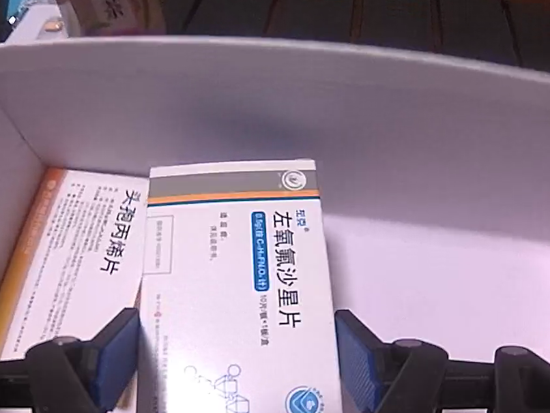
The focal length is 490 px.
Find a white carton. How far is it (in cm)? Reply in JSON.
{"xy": [238, 357], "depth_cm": 12.9}
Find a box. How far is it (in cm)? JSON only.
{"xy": [492, 195], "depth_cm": 18.8}
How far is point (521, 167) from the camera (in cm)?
16.7
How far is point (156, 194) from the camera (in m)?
0.16
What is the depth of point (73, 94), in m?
0.18
